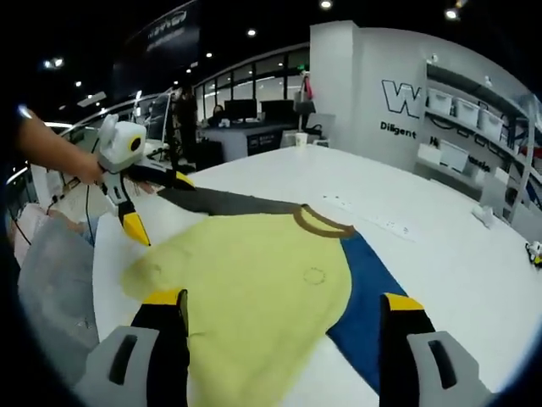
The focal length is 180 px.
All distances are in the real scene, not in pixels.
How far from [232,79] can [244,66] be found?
635mm

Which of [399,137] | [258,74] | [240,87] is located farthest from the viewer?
[240,87]

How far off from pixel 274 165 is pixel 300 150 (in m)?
0.32

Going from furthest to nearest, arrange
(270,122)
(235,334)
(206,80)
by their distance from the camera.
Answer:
(206,80), (270,122), (235,334)

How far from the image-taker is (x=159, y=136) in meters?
0.57

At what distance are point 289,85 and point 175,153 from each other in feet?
11.29

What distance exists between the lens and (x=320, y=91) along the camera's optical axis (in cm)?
211.6

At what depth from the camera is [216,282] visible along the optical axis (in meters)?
0.24

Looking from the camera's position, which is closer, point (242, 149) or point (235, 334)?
point (235, 334)

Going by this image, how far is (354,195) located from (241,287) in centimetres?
40.0

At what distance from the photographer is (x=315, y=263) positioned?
0.27 meters

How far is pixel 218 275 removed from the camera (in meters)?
0.25

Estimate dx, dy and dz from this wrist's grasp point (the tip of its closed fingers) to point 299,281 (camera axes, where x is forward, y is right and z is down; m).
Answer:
(0.116, 0.015, 0.045)

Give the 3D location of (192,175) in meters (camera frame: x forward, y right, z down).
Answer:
(0.625, -0.342, -0.143)

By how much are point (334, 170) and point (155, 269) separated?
2.158 ft

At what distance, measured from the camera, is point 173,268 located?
0.25m

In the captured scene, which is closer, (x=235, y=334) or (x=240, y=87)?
(x=235, y=334)

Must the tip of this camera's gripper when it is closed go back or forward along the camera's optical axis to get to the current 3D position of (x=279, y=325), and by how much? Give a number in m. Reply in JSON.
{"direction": "forward", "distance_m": 0.058}

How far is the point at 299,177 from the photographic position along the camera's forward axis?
0.59 meters

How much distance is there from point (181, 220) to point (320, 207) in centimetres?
33.3

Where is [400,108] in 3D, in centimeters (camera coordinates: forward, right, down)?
(168.9, 160.0, -138.4)

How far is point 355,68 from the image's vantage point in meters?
1.69

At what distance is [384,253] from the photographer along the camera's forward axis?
0.29 m

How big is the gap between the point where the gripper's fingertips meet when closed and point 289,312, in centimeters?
10.3

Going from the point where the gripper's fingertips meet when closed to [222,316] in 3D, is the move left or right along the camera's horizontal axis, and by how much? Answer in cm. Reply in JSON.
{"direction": "left", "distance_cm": 8.6}

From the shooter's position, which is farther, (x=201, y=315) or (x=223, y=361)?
(x=201, y=315)

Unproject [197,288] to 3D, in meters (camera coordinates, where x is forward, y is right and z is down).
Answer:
(0.223, -0.121, 0.111)
